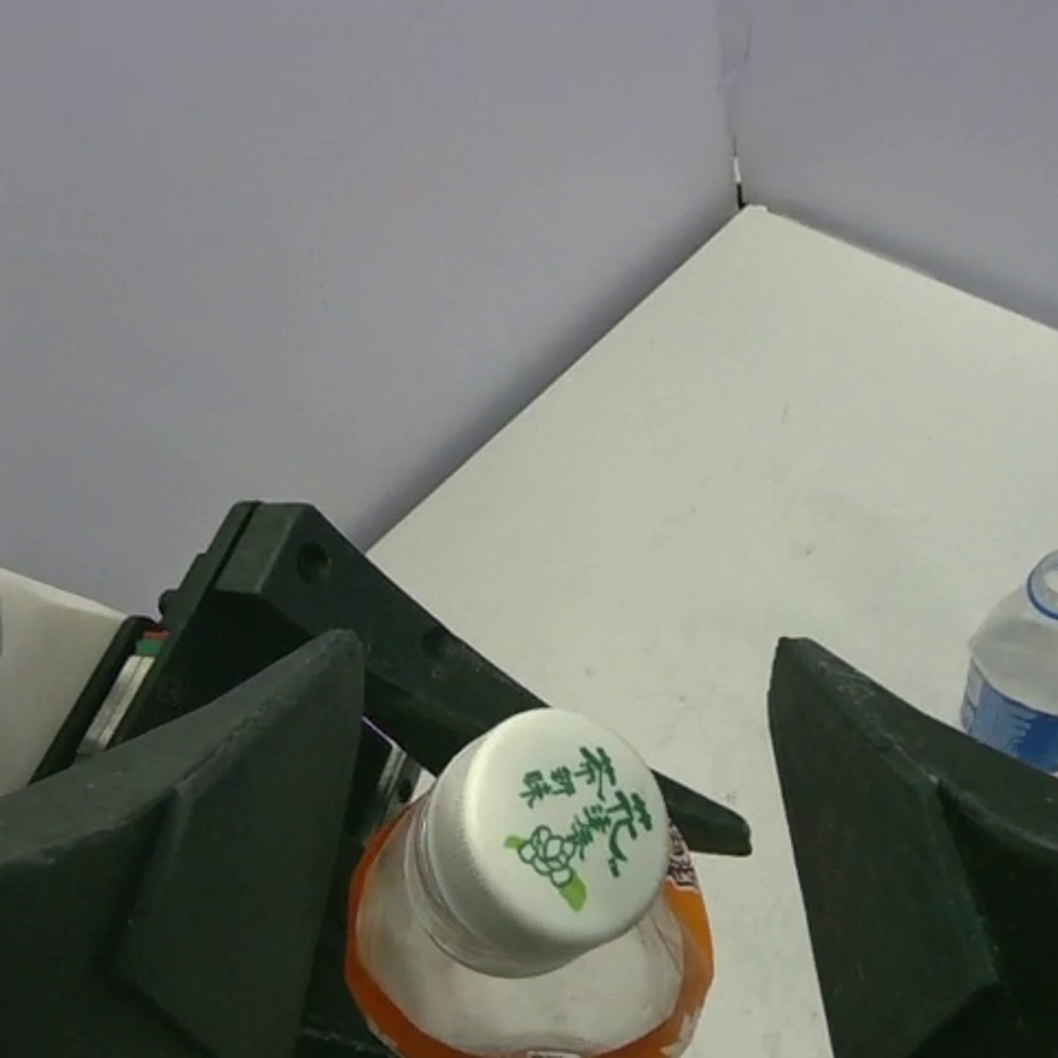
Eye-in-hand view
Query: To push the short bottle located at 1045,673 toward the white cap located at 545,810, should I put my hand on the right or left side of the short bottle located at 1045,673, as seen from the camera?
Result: right
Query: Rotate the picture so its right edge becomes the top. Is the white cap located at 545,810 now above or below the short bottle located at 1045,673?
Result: below
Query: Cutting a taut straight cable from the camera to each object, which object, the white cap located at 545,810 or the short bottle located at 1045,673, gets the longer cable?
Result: the short bottle
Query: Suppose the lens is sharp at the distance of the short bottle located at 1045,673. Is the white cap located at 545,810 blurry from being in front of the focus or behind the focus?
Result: in front of the focus
